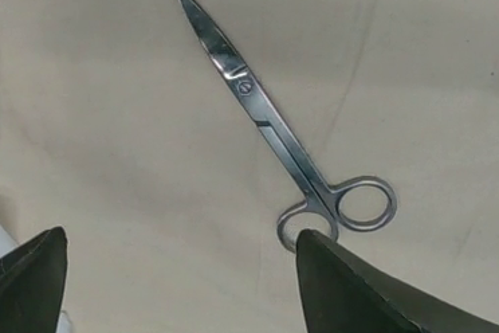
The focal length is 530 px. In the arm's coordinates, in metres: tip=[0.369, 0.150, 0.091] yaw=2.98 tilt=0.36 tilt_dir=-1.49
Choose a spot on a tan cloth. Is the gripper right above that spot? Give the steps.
Tan cloth: at (423, 36)
Going straight down, the gripper lands at: (199, 128)
Error right in the picture ≈ 0.080 m
Error up in the picture ≈ 0.040 m
Picture right, in the arm's axes = (cos(yaw), sin(yaw)) = (cos(2.98), sin(2.98)) = (-0.987, 0.161)
Picture up, in the arm's axes = (-sin(yaw), cos(yaw)) = (-0.161, -0.987)
Move = error right * picture right + error up * picture up = 0.080 * (-0.987, 0.161) + 0.040 * (-0.161, -0.987) = (-0.085, -0.027) m
New position = tip + move = (0.369, 0.150) + (-0.085, -0.027) = (0.284, 0.123) m
Distance to move = sqrt((-0.085)^2 + (-0.027)^2) = 0.089 m
Lined up (within 0.02 m)? 0.089 >= 0.02, so no
